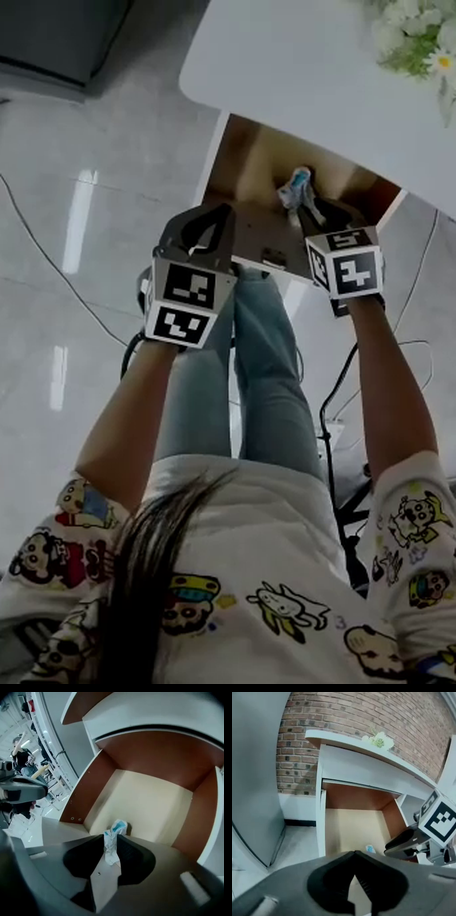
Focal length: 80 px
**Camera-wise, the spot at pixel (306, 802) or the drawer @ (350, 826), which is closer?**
the drawer @ (350, 826)

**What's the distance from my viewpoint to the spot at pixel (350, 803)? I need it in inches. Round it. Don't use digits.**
twelve inches

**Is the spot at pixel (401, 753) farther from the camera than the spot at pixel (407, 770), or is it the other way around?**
the spot at pixel (401, 753)

